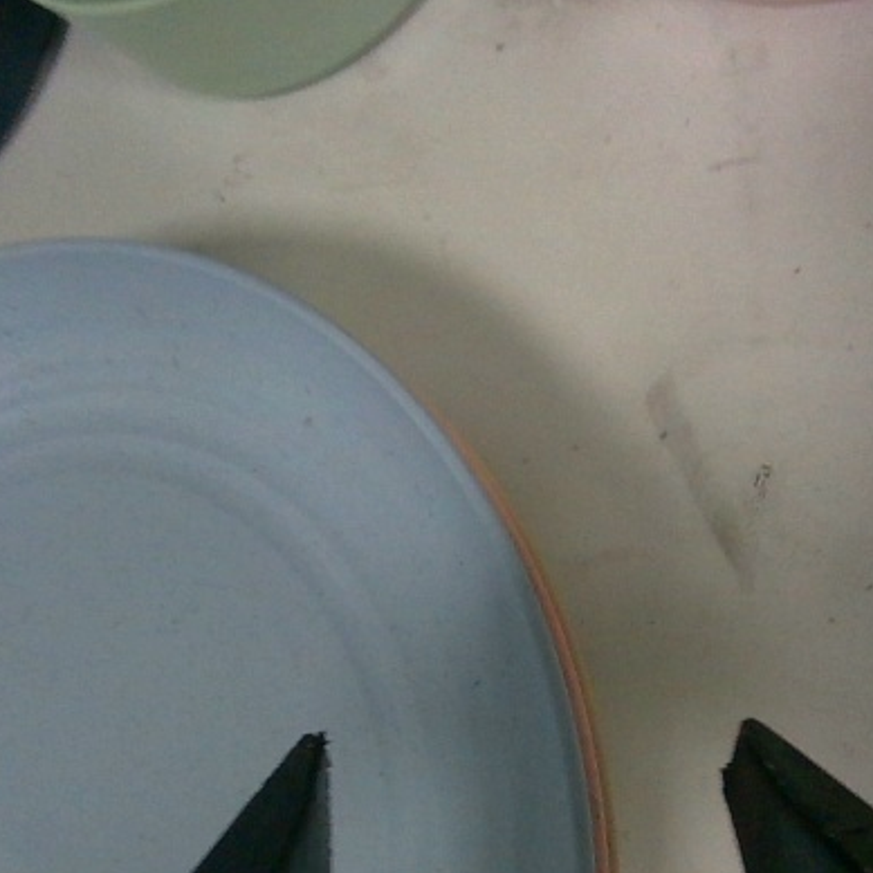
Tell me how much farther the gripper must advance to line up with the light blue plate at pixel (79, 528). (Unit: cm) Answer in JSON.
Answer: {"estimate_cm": 9.5}
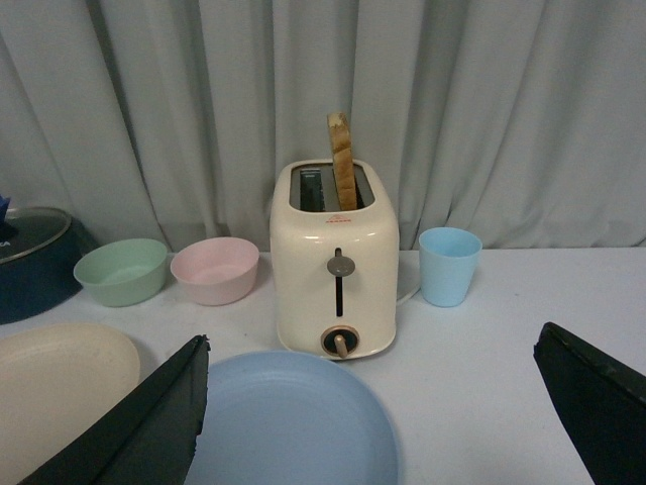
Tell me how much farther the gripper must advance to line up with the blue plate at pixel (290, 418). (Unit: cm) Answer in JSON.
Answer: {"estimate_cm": 16.6}
